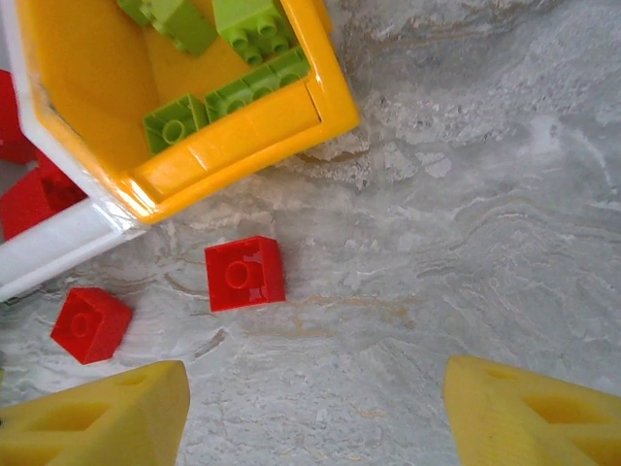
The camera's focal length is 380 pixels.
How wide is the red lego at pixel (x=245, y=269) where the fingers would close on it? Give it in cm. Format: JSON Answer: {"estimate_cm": 3.6}
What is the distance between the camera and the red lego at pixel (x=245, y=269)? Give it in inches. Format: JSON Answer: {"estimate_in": 7.2}
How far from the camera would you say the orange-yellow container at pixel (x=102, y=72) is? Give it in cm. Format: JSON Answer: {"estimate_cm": 19.1}
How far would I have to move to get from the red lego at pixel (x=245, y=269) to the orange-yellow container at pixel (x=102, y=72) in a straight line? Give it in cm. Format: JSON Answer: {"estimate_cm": 12.4}
